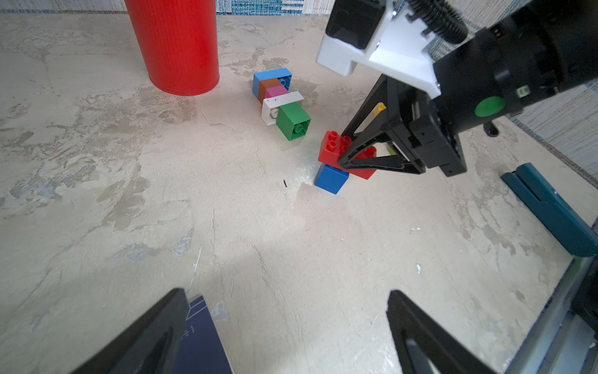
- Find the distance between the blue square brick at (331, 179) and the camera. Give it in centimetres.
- 26.0 cm
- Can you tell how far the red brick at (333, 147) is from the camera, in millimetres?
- 239 mm
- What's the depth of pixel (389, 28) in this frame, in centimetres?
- 14.0 cm
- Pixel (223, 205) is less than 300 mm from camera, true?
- yes
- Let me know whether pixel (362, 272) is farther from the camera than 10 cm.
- yes
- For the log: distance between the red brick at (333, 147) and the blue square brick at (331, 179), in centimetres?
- 4.0 cm
